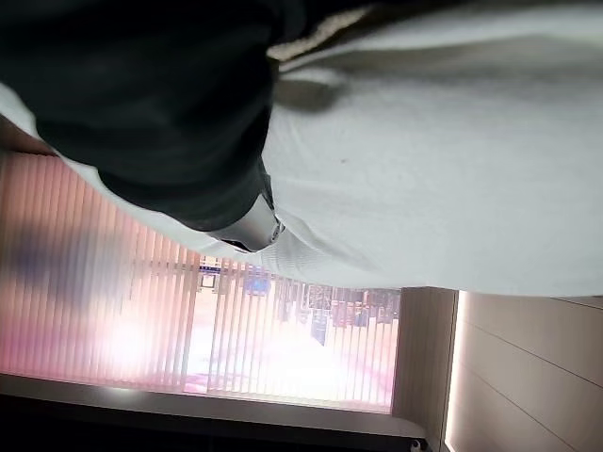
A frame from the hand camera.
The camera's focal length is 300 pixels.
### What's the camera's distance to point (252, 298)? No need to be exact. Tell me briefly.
The distance between the lens and point (252, 298) is 1.6 m.

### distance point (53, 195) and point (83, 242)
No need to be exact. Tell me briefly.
Point (53, 195) and point (83, 242) sit about 0.3 m from each other.

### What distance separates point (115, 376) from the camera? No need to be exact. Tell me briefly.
Seen from the camera, point (115, 376) lies at a depth of 1.6 m.

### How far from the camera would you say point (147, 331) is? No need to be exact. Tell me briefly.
Relative to the camera, point (147, 331) sits at a depth of 1.6 m.

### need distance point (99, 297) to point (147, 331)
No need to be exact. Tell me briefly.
The segment joining point (99, 297) and point (147, 331) has a length of 0.3 m.

